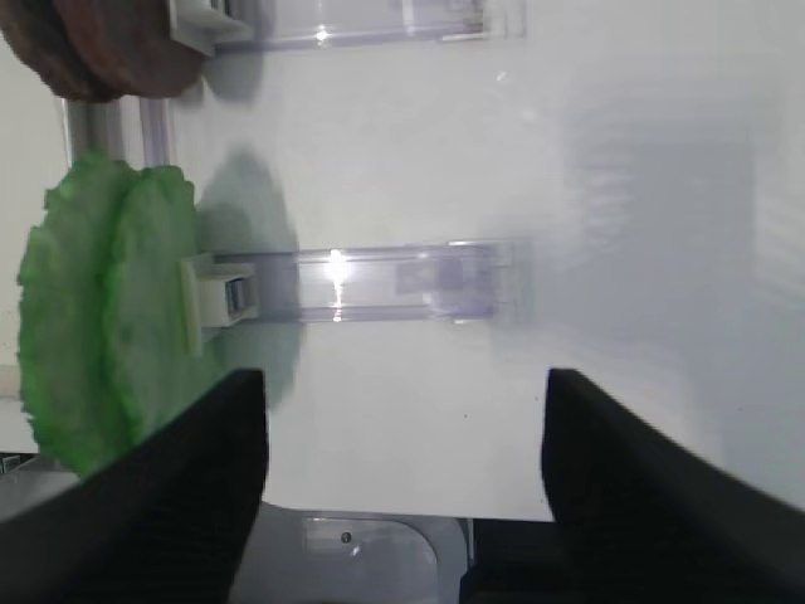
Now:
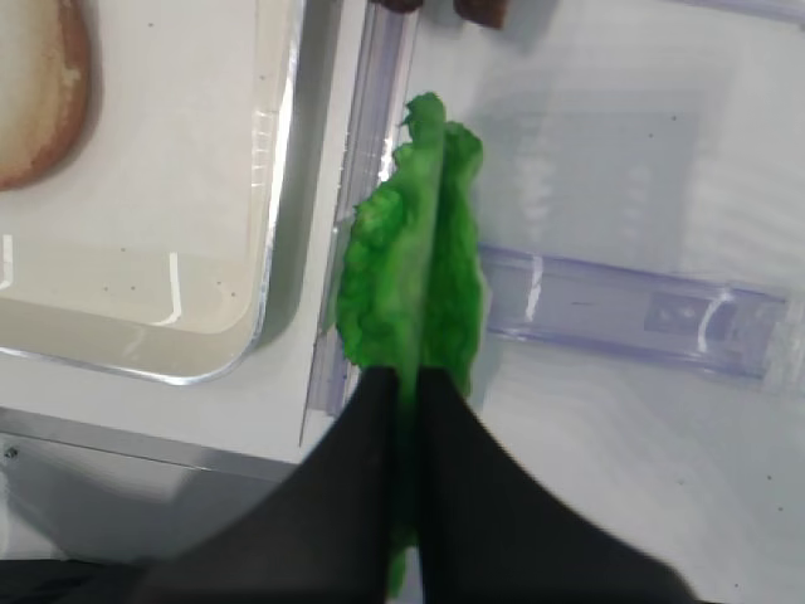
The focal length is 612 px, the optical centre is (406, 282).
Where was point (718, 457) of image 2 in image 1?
[487, 387]
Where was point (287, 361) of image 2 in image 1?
hidden
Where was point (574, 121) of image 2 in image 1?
[298, 147]
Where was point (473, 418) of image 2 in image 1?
on the gripper
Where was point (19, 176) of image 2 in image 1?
out of view
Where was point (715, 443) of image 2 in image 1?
[480, 376]
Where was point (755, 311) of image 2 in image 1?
[476, 261]
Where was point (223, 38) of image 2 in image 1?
[45, 146]
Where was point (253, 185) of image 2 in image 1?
hidden
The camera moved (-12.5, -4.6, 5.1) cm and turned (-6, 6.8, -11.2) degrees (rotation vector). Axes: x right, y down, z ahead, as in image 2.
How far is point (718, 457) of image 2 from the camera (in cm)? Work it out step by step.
Same point in image 1: (487, 387)
Lens distortion: small
With the camera's turn undone = (487, 387) rotated by (6, -6.8, 11.2) degrees = (398, 328)
Parallax in x = 398 - 718 = -320 px
Pixels from centre = 398 - 406 = -8 px
Depth = (focal length * move right - pixels from centre * move ahead) / parallax = (612 * (-12.5) - (-8) * 5.1) / (-320) = (-7650 - (-40.8)) / (-320) = -7609.2 / (-320) = 23.8 cm
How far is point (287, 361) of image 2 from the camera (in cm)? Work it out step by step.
Same point in image 1: hidden, so can't triangulate
Estimated depth: about 24.0 cm
